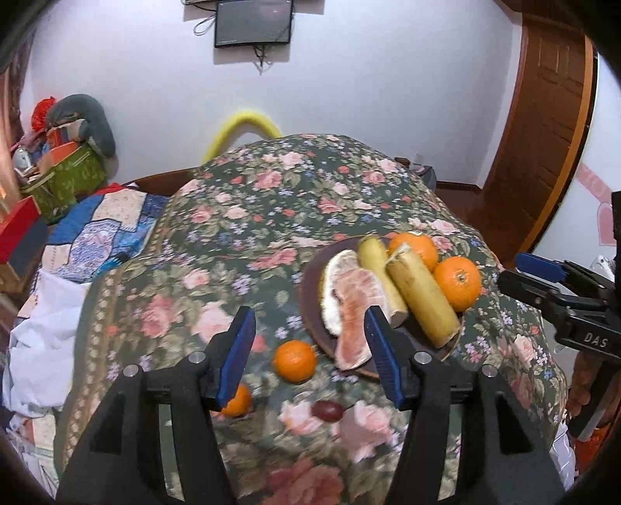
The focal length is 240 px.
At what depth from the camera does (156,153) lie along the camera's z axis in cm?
115.9

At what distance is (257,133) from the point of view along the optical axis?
1264 millimetres

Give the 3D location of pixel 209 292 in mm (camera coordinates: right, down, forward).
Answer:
(-114, 47, 248)

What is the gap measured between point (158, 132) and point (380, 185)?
1.323 m

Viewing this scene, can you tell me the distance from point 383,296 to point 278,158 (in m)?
0.447

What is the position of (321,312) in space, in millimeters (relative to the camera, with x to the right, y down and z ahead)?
(10, 63, 237)

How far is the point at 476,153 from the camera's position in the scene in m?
1.670

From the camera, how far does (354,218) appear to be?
1.458ft

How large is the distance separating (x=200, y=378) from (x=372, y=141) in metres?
1.674

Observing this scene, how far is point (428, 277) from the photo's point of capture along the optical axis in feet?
0.705

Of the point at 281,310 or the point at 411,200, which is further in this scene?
the point at 411,200

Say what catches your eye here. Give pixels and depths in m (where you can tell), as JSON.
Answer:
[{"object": "patchwork quilt", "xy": [97, 229]}, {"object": "wooden door", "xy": [543, 136]}, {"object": "green basket", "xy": [73, 175]}, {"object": "dark plate", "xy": [306, 299], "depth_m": 0.246}, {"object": "monitor", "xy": [253, 21]}, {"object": "dark red plum", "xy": [328, 410], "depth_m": 0.162}]

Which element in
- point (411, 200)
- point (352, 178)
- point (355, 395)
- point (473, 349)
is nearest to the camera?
point (355, 395)

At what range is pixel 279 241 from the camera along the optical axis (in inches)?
15.64

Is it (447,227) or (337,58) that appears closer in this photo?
(447,227)

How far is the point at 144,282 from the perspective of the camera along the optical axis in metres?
0.252

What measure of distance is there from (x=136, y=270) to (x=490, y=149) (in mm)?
2552

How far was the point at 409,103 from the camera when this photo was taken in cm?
130.0
